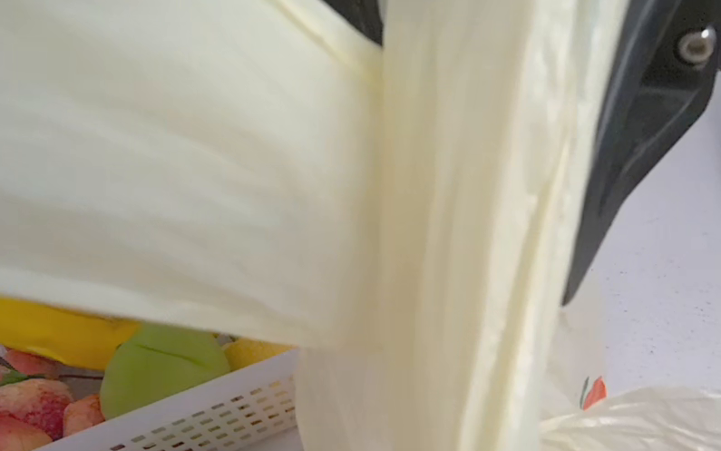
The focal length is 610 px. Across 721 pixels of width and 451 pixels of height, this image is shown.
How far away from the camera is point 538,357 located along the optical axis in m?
0.064

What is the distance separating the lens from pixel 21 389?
402 mm

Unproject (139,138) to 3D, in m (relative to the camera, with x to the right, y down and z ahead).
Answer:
(-0.017, -0.006, 0.055)

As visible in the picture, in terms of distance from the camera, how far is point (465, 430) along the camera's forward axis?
6.5 cm

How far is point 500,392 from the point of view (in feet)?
0.212

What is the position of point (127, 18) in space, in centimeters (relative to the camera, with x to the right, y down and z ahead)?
(-1.7, -1.4, 5.4)

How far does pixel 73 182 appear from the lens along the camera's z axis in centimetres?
5.5

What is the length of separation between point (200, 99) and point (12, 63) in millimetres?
13

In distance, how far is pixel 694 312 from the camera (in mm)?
411

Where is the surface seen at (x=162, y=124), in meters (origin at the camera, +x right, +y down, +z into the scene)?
(-0.016, -0.007, 0.055)

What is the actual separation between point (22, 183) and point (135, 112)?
10 mm

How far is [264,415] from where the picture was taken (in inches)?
14.91

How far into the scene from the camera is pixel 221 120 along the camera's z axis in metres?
0.057

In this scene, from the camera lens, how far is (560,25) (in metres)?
0.059
